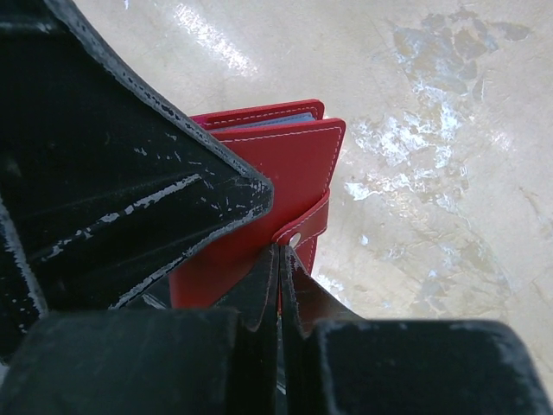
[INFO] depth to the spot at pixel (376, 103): 12in
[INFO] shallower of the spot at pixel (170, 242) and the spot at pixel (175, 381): the spot at pixel (175, 381)
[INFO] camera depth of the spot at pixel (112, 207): 3in
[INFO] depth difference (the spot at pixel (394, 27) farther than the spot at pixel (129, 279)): 8in
